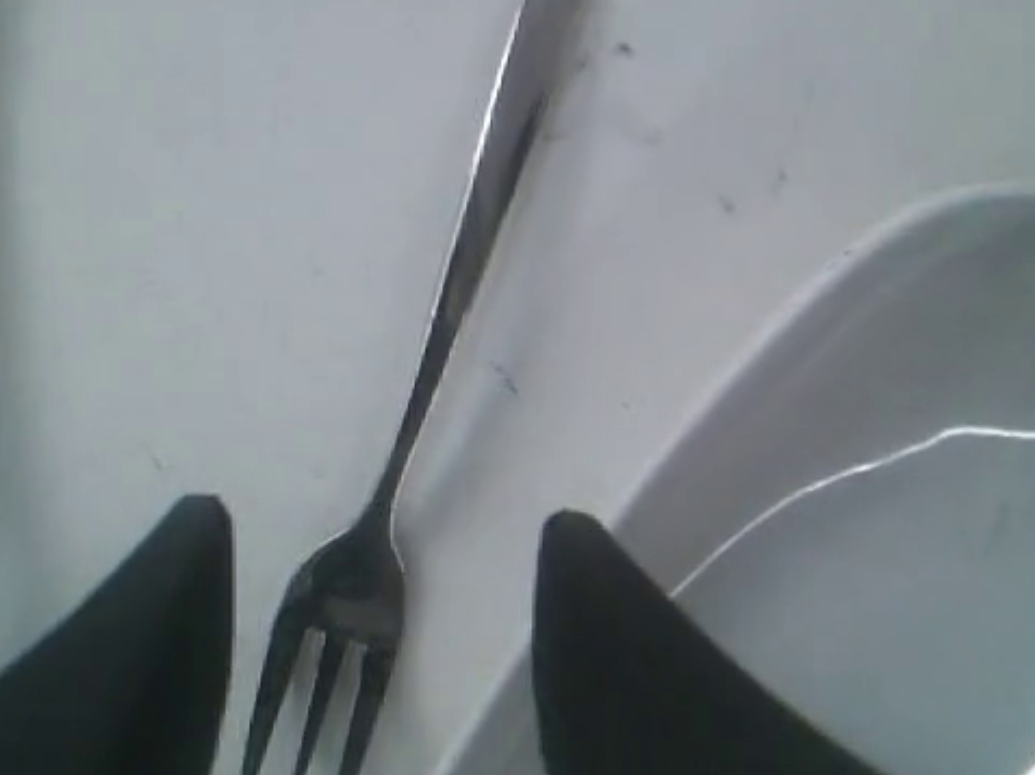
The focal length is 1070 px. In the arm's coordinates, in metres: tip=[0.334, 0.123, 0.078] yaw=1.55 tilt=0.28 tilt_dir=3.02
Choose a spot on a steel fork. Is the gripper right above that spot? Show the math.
Steel fork: pixel (430, 396)
Where the gripper would land: (373, 503)
Offset right in the image ≈ 0.010 m
Offset up in the image ≈ 0.019 m
Image right, in the arm's axes = (cos(yaw), sin(yaw)) = (cos(1.55), sin(1.55)) = (0.021, 1.000)
Image up, in the arm's axes = (-sin(yaw), cos(yaw)) = (-1.000, 0.021)
Move = offset right * image right + offset up * image up = 0.010 * (0.021, 1.000) + 0.019 * (-1.000, 0.021) = (-0.019, 0.010) m
New position = tip + move = (0.334, 0.123) + (-0.019, 0.010) = (0.315, 0.133) m
Length of the move = sqrt((-0.019)^2 + 0.010^2) = 0.021 m
Lined up (within 0.02 m)? 0.021 >= 0.02, so no
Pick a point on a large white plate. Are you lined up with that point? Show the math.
Large white plate: pixel (875, 591)
Where the gripper would land: (373, 503)
Offset right in the image ≈ 0.093 m
Offset up in the image ≈ -0.016 m
Image right, in the arm's axes = (cos(yaw), sin(yaw)) = (cos(1.55), sin(1.55)) = (0.021, 1.000)
Image up, in the arm's axes = (-sin(yaw), cos(yaw)) = (-1.000, 0.021)
Move = offset right * image right + offset up * image up = 0.093 * (0.021, 1.000) + (-0.016) * (-1.000, 0.021) = (0.018, 0.093) m
New position = tip + move = (0.334, 0.123) + (0.018, 0.093) = (0.352, 0.216) m
Length of the move = sqrt(0.018^2 + 0.093^2) = 0.095 m
Lined up (within 0.02 m)? 0.095 >= 0.02, so no
